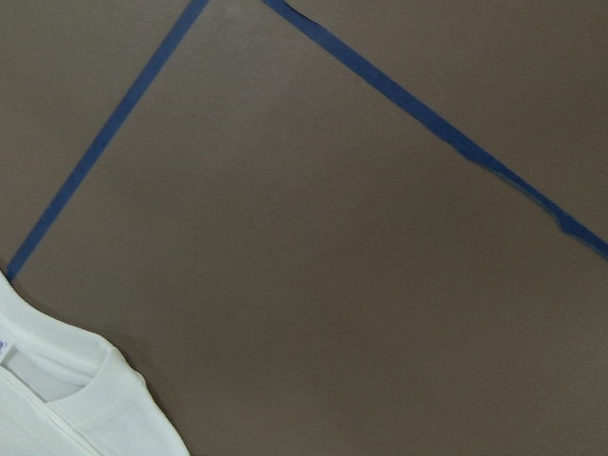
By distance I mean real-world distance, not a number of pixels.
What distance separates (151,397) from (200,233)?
0.114 meters

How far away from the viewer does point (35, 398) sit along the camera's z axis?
300 millimetres

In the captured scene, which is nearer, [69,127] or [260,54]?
[260,54]

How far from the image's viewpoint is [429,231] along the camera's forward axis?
0.840ft

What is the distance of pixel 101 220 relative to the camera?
291mm

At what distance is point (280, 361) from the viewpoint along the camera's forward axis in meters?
0.271

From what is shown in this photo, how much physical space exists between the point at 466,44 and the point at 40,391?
353 millimetres

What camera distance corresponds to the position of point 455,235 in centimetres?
25.4

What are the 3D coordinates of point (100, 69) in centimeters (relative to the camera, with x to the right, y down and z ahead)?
(-13.7, -10.5, 29.3)

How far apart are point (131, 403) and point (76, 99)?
20.6 cm

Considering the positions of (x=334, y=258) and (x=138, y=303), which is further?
(x=138, y=303)

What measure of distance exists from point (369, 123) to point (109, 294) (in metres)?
0.200

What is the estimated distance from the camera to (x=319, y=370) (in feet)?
0.874

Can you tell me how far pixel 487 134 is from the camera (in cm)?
25.0

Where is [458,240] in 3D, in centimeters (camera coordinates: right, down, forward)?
(8.8, 0.8, 25.3)

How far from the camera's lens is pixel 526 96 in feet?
0.807

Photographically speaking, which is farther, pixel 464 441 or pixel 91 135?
pixel 91 135

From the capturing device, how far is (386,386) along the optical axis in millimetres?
259

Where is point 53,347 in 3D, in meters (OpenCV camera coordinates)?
(-0.169, 0.081, 0.295)

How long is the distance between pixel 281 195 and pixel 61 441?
0.228 m

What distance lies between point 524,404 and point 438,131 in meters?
0.162
